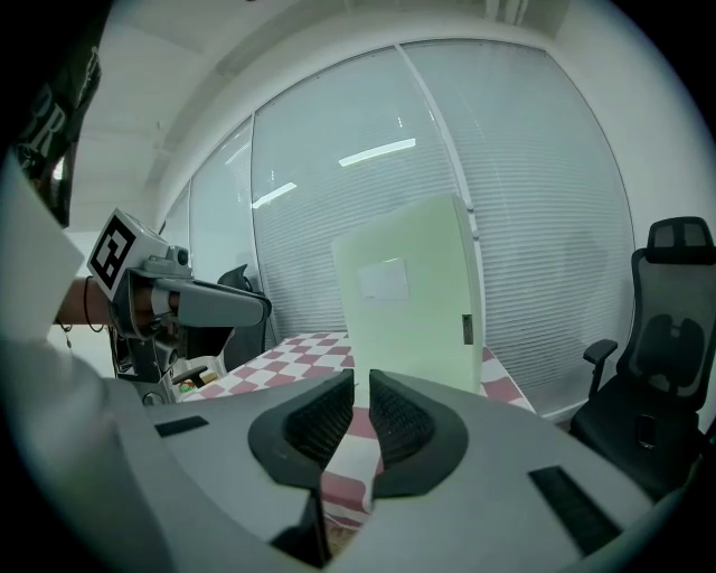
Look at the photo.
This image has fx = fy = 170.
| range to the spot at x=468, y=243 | 177 mm |
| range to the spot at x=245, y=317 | 126 mm |
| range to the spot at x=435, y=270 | 195 mm |
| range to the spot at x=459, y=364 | 196 mm |
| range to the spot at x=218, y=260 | 1069 mm |
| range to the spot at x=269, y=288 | 923 mm |
